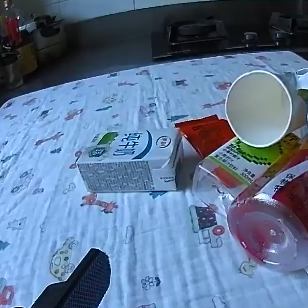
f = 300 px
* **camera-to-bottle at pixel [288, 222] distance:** 6.7in
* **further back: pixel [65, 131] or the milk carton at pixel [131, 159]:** pixel [65, 131]
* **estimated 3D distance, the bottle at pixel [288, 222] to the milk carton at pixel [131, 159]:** 6.9in
